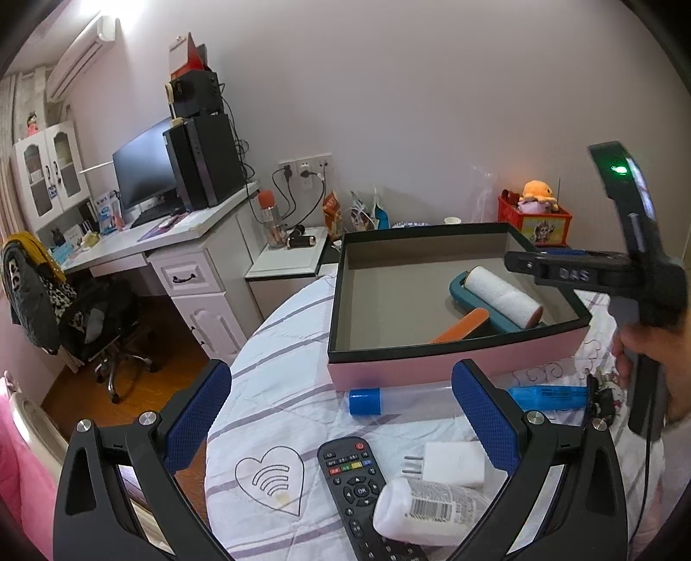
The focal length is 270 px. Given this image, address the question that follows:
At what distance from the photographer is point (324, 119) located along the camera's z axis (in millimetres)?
974

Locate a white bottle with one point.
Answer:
(428,514)

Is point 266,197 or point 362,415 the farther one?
point 266,197

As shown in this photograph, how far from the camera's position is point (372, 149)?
1025 millimetres

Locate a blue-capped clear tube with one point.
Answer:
[380, 401]

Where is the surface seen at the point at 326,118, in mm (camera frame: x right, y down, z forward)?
(-49, -702, 968)

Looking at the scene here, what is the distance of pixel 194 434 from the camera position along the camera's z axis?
71 mm

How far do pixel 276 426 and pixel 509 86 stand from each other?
4.446ft

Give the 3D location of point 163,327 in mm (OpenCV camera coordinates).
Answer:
(-1200, 296, 1521)

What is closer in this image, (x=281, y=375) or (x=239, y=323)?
(x=281, y=375)

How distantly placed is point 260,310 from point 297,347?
881mm

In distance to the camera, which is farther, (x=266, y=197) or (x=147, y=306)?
(x=147, y=306)

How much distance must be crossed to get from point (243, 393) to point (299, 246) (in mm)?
920

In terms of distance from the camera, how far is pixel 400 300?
0.34 m

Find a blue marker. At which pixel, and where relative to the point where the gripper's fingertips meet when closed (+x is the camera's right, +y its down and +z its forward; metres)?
[549,397], offset (0.195, 0.070, 0.041)

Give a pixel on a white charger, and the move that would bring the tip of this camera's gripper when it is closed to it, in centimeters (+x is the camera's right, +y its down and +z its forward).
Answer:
(449, 464), offset (8.2, 9.8, 2.0)

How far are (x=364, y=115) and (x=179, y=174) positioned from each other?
781mm

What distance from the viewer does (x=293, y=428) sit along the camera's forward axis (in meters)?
0.22

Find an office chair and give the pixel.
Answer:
(87,319)

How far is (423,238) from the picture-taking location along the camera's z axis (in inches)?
15.41

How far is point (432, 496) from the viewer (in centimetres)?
11.6

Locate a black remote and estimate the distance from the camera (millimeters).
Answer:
[359, 488], 154 millimeters

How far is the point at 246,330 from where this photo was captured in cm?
101.7
